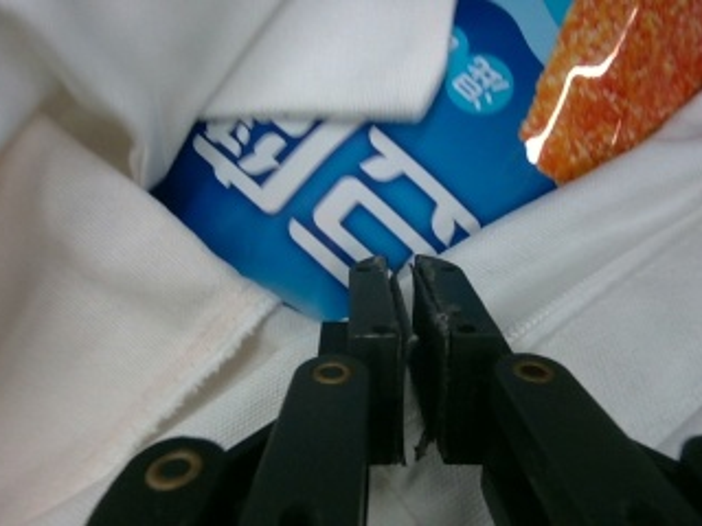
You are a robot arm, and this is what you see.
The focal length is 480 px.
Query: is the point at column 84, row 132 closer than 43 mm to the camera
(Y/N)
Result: N
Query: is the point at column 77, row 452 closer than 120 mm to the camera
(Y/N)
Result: Y
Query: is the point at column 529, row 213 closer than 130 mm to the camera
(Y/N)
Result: Y
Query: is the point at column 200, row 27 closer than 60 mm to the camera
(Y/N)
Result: N
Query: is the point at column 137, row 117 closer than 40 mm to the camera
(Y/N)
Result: N
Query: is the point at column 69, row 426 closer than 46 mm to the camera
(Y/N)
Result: N
